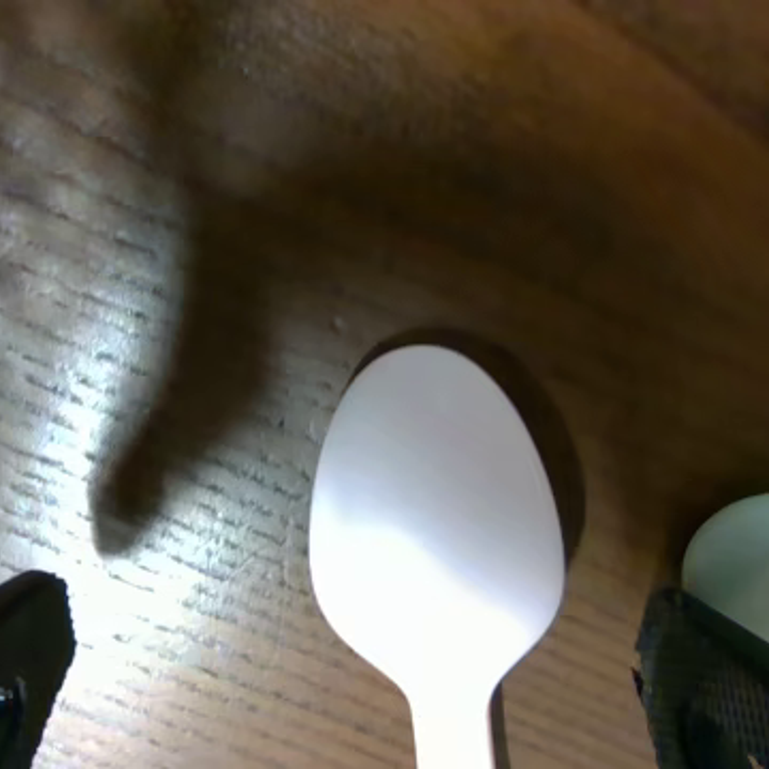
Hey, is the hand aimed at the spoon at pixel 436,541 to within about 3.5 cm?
yes
